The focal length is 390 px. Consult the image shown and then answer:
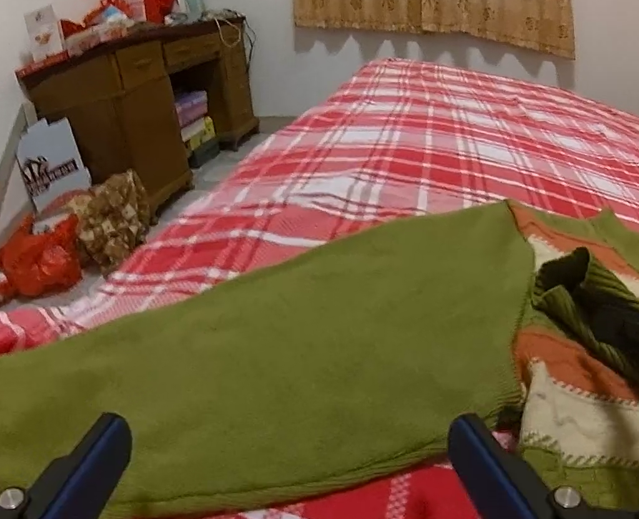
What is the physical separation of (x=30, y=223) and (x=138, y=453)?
153.7 cm

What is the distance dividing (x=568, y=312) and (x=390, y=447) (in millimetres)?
125

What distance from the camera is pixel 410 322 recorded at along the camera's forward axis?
18.2cm

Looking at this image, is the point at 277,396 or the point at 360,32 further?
the point at 360,32

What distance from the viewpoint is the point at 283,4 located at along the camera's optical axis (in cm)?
178.1

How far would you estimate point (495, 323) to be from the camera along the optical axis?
6.97 inches

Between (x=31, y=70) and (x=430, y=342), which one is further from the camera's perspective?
(x=31, y=70)

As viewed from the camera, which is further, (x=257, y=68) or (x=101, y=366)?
(x=257, y=68)

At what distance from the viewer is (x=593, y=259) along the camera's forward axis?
169 mm

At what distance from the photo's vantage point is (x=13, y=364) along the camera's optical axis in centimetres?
15.5

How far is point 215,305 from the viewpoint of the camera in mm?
199

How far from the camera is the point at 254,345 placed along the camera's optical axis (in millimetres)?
175

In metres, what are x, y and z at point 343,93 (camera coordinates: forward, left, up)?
(0.684, -0.051, 0.318)

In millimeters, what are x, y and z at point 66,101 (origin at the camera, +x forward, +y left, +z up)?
(1167, 960, 661)

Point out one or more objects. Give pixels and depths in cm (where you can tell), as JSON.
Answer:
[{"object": "brown wooden desk", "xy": [135, 100], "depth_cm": 121.4}, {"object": "red plaid bed", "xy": [423, 163], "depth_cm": 36.6}, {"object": "small knit sweater", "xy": [629, 425]}]

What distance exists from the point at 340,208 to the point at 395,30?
6.172ft

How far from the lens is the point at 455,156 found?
0.389 metres

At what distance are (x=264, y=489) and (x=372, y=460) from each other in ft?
0.137
